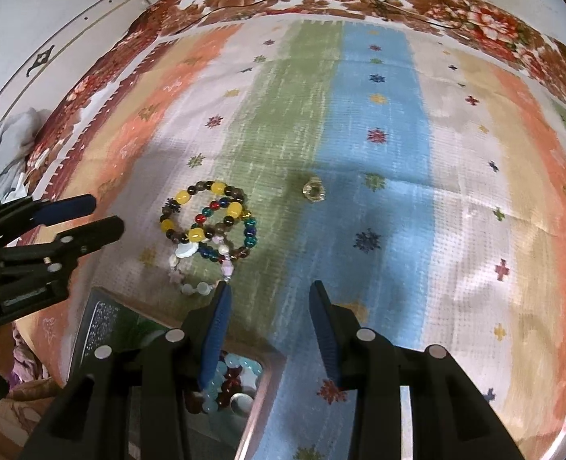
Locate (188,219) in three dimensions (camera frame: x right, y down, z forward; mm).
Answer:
(-92, -11, 229)

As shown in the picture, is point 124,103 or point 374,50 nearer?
point 374,50

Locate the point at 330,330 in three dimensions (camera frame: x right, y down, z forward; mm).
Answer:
(17, 35, 81)

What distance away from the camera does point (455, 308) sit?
6.23 inches

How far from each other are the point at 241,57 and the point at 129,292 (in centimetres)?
39.2

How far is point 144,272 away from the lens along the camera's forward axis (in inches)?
8.32

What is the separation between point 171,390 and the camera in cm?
5.0

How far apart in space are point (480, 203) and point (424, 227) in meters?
0.080

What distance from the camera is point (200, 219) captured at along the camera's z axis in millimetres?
225

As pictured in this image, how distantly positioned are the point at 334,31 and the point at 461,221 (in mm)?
404

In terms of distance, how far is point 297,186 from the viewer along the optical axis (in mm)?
226

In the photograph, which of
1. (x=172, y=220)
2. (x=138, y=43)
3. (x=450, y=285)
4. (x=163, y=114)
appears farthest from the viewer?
(x=138, y=43)

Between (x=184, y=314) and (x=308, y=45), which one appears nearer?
(x=184, y=314)

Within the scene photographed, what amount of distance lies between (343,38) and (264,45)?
0.143m

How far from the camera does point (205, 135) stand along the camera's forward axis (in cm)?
27.1

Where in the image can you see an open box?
(260, 391)

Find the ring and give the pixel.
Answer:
(313,190)

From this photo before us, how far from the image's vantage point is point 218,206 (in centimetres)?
22.9

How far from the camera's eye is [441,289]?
168mm
